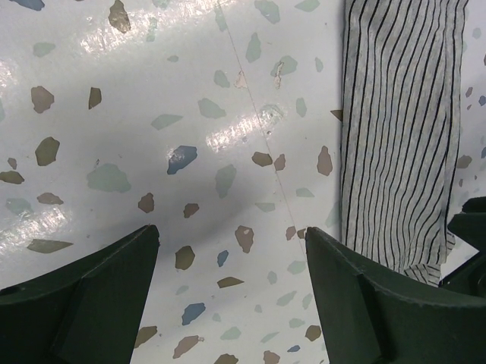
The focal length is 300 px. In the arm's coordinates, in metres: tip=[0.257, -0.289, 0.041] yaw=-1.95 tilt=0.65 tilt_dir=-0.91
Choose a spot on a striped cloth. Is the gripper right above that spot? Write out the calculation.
Striped cloth: pixel (404, 43)
Going straight down, the gripper lands at: (214, 212)
Gap right in the image ≈ 0.129 m
Gap up in the image ≈ 0.100 m
Image right, in the arm's axes = (cos(yaw), sin(yaw)) = (cos(-1.95), sin(-1.95)) = (-0.370, -0.929)
Image up, in the arm's axes = (-sin(yaw), cos(yaw)) = (0.929, -0.370)
Move = gap right × image right + gap up × image up = 0.129 × (-0.370, -0.929) + 0.100 × (0.929, -0.370) = (0.045, -0.157) m
Goal = tip + move = (0.257, -0.289) + (0.045, -0.157) = (0.302, -0.446) m
Distance to move = √(0.045² + (-0.157)²) = 0.163 m
Lined up (within 0.02 m)? 0.163 ≥ 0.02, so no
